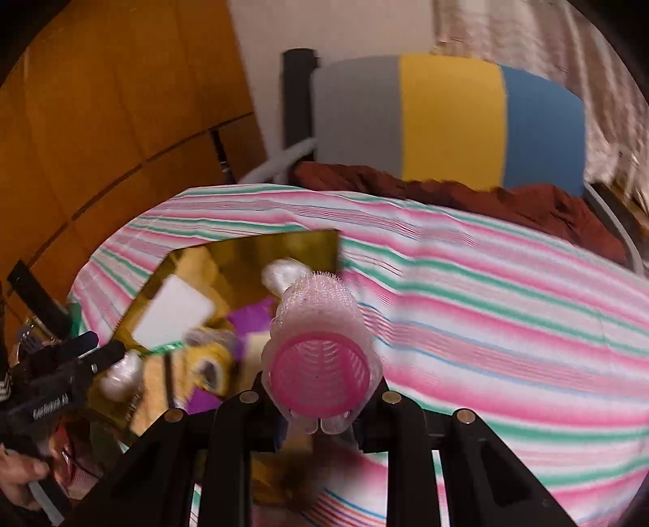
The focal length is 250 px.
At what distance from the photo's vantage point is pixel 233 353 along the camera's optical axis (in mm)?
215

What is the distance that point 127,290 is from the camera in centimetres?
39.0

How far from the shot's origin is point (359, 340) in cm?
6.4

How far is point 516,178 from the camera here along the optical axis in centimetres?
61.6

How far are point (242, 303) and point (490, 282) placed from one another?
315 millimetres

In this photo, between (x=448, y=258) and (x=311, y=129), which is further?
(x=311, y=129)

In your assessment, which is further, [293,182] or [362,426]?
[293,182]

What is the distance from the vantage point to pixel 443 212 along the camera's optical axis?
1.213ft

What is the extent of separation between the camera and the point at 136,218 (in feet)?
2.311

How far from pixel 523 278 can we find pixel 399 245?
0.186m

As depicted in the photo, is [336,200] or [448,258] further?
[336,200]

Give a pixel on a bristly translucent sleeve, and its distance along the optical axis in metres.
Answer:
[320, 345], 0.063 metres

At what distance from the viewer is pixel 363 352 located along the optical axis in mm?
64

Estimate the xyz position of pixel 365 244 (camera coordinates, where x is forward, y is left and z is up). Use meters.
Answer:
(0.340, -0.064, 0.054)

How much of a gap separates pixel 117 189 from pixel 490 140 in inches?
53.54

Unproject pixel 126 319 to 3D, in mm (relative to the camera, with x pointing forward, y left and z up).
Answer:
(258, 257, -49)

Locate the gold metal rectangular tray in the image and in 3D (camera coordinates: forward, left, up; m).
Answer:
(252,251), at (0.332, 0.092, 0.043)

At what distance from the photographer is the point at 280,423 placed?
0.239 ft

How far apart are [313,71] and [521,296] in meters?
1.122
